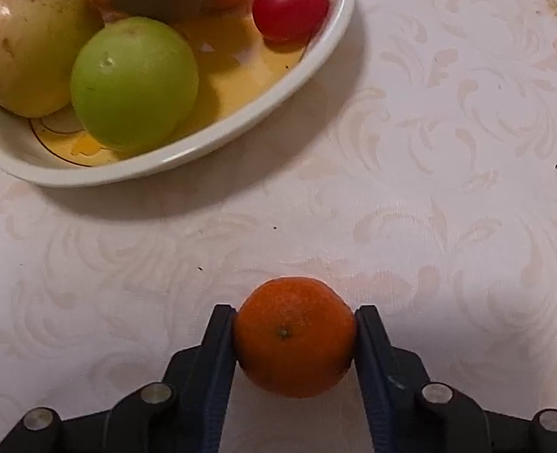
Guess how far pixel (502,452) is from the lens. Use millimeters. 60
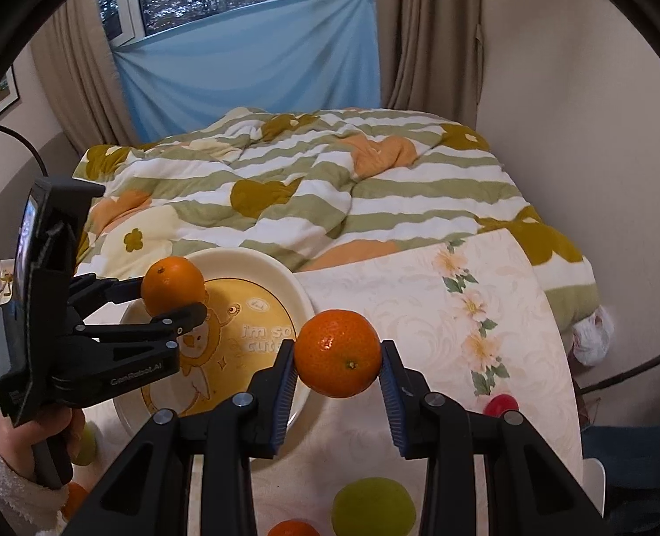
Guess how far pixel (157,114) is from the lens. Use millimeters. 1079
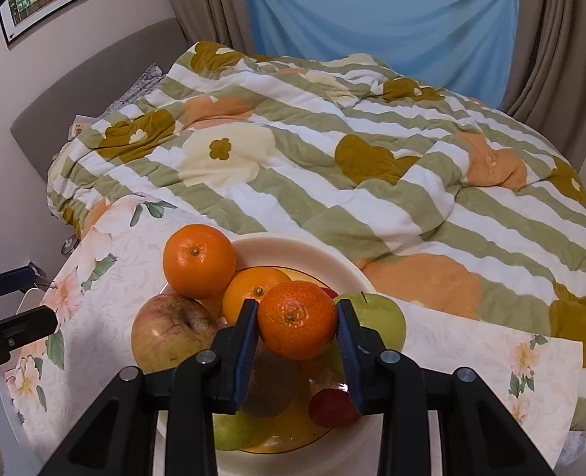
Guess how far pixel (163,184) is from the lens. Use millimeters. 653
